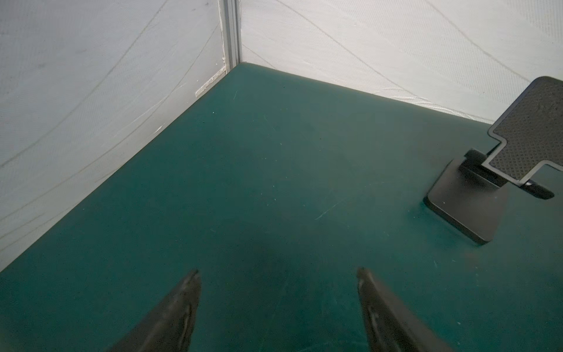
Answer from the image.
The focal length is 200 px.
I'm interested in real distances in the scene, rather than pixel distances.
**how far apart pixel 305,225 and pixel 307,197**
0.035 m.

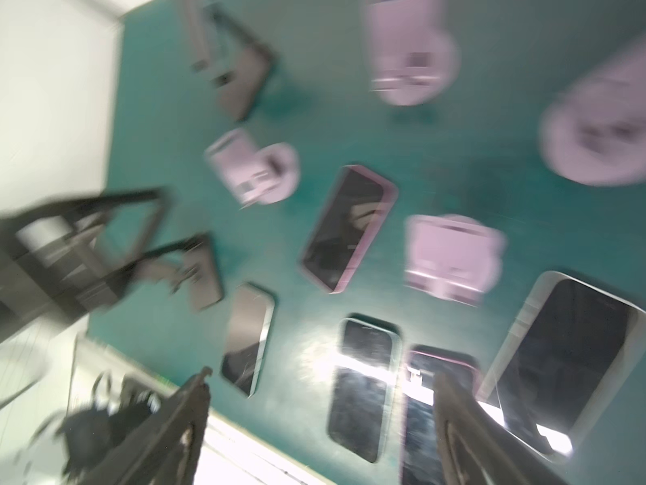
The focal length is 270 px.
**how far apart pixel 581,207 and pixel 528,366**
0.147 m.

